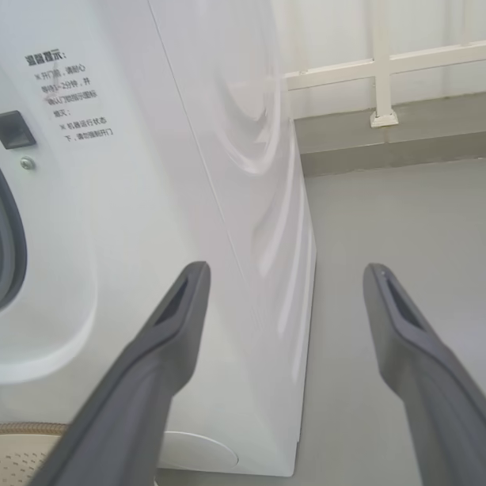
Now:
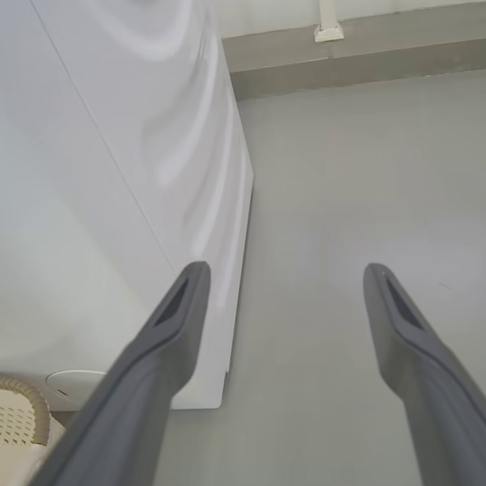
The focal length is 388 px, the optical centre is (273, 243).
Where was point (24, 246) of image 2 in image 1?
hidden
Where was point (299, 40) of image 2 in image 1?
[356, 125]
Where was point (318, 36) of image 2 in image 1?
[374, 121]
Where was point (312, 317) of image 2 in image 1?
[376, 392]
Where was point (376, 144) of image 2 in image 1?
[432, 223]
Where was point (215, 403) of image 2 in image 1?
[288, 471]
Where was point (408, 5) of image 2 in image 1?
[458, 93]
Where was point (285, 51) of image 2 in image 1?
[344, 135]
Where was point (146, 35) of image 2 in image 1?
[255, 157]
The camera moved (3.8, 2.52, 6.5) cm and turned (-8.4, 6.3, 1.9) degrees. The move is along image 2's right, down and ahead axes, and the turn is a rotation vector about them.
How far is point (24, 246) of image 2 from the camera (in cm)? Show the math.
Same point in image 1: hidden, so can't triangulate
Estimated depth: about 23.8 cm
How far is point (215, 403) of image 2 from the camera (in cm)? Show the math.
Same point in image 1: (288, 471)
Lens distortion: small
Without the rotation = (288, 471) rotated by (8.4, -6.3, -1.9) degrees = (252, 400)
Disparity in x = 252 - 215 = 37 px
Pixels from centre = 252 - 273 = -21 px
Depth = (focal length * move right - pixels from centre * move ahead) / disparity = (388 * 3.8 - (-21) * 6.5) / 37 = (1474.4 - (-136.5)) / 37 = 1610.9 / 37 = 43.5 cm
